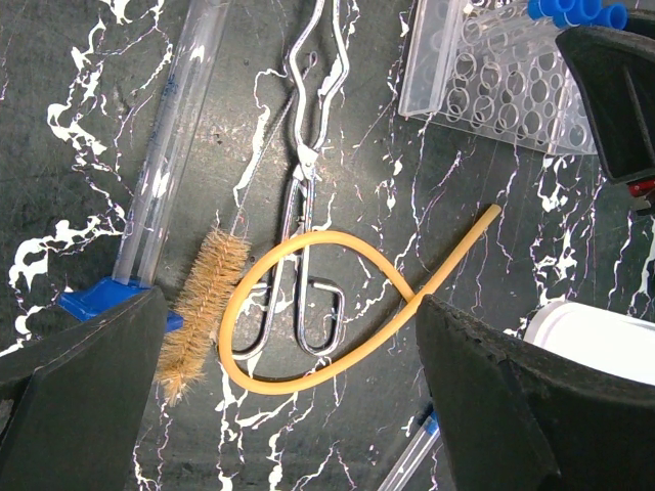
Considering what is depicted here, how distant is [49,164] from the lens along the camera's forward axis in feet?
0.678

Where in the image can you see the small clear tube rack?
(492, 82)

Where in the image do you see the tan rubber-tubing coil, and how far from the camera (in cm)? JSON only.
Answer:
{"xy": [349, 307], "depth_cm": 28.6}

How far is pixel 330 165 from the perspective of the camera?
0.265 m

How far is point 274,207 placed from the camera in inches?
10.08

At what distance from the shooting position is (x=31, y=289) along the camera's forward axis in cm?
21.2

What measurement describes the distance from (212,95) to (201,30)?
0.106 ft

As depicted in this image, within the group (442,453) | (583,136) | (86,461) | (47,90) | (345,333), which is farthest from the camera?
(442,453)

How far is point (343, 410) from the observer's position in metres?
0.297

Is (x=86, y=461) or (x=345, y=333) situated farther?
(x=345, y=333)

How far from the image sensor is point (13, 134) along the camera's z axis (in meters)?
0.199

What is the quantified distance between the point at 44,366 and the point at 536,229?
33.3 centimetres

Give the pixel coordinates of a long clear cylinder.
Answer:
(165, 153)

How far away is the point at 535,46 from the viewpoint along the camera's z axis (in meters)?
0.256

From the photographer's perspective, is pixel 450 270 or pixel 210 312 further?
pixel 450 270

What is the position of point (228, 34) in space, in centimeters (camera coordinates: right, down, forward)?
(-5.2, -11.2, 23.1)

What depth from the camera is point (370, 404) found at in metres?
0.306

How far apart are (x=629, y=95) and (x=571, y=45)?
36 millimetres

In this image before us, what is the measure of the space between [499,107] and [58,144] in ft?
0.872

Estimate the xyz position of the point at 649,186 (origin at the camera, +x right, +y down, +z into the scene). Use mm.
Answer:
(152, -28, 219)
